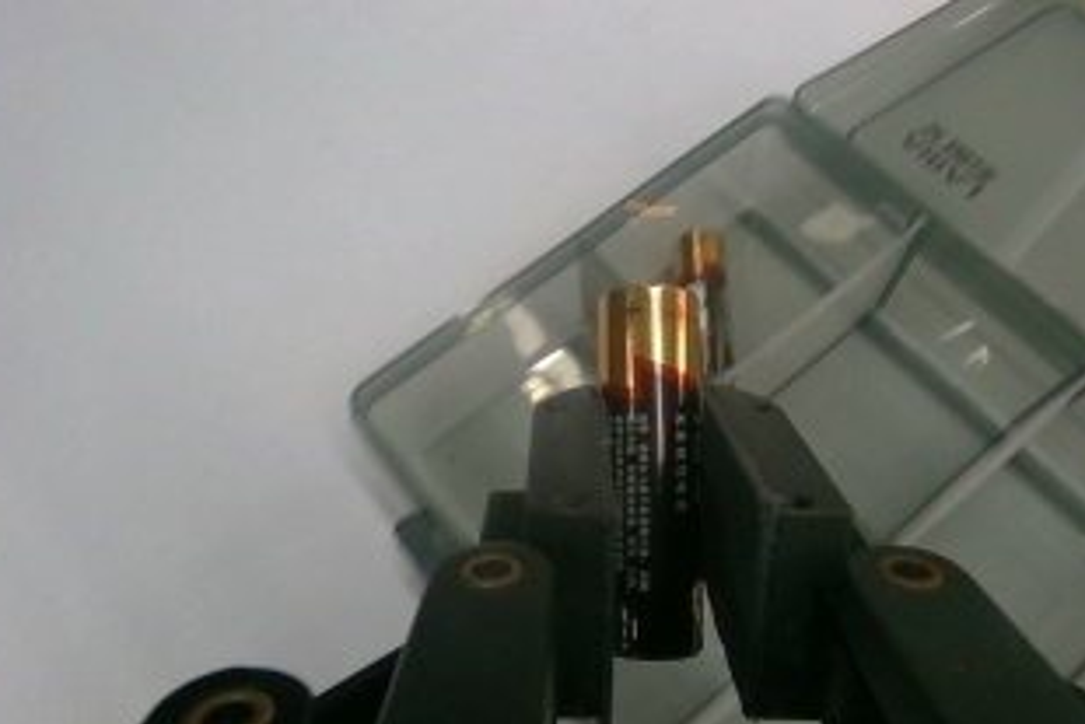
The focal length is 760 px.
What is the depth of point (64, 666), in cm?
18.7
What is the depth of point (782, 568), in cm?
7.5
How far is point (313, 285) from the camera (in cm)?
22.5
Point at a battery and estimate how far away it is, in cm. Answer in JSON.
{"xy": [649, 358], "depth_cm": 9.9}
